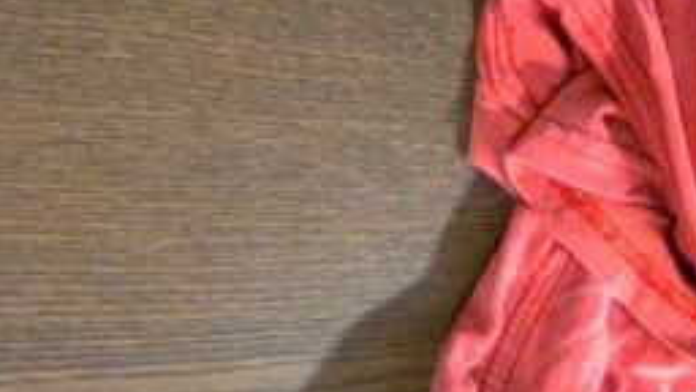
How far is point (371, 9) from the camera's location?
0.241 metres

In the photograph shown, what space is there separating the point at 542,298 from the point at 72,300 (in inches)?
4.81

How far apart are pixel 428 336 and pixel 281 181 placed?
0.199ft

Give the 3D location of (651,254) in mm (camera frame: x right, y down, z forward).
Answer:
(83, 16, 238)

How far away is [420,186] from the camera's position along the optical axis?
0.248 metres

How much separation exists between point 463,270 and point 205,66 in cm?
9.2

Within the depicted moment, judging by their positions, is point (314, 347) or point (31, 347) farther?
point (314, 347)

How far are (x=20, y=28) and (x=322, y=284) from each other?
0.326ft

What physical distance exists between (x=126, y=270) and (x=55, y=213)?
0.022m

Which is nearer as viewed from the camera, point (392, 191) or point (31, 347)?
point (31, 347)

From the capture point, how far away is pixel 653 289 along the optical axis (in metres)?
0.239

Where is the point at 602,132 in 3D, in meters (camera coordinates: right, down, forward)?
(0.070, -0.018, 0.238)

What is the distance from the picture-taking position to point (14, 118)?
0.214m

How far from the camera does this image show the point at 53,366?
218 millimetres

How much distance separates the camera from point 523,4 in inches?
9.56

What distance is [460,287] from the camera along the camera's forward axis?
0.828ft

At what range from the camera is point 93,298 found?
0.221 metres

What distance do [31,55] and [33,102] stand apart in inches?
0.44

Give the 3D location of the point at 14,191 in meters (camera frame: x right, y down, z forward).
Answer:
(-0.079, -0.001, 0.214)

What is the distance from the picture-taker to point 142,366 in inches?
8.87

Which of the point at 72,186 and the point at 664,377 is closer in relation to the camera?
the point at 72,186
